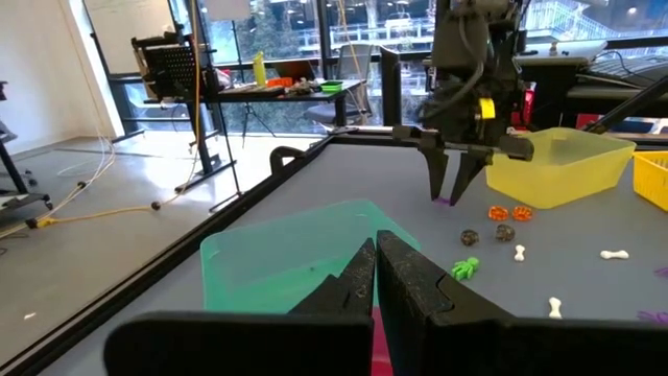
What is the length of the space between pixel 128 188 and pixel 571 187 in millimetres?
3231

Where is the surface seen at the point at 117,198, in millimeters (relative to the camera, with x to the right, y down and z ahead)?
(-1778, 62, 2713)

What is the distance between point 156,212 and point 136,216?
0.130m

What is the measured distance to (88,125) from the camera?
4.169 metres

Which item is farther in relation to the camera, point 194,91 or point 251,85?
point 251,85

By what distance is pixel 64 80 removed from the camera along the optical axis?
3.872 metres

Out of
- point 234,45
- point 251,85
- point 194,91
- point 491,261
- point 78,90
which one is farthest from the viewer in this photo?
point 78,90

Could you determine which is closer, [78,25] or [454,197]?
[454,197]

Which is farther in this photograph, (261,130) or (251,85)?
(261,130)

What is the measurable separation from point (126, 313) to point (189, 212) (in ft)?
7.295

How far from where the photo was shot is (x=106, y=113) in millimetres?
4008

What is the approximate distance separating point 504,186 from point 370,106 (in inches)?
100.13

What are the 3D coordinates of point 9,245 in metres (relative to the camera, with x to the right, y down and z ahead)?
(-2.120, 0.354, 2.170)

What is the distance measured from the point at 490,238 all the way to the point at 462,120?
14.7 centimetres

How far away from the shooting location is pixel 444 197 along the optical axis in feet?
1.703

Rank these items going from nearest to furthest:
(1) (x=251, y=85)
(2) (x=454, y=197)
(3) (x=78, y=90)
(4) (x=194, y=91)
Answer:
(2) (x=454, y=197) → (4) (x=194, y=91) → (1) (x=251, y=85) → (3) (x=78, y=90)

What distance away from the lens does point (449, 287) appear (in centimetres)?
6.9

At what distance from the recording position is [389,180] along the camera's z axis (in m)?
0.596

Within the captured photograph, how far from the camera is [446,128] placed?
40.6 cm

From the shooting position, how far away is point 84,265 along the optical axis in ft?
6.212

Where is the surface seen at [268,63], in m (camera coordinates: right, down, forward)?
(-0.518, -0.970, 2.555)

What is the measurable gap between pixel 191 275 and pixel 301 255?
5.21 inches

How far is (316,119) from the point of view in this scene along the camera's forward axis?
3105 mm
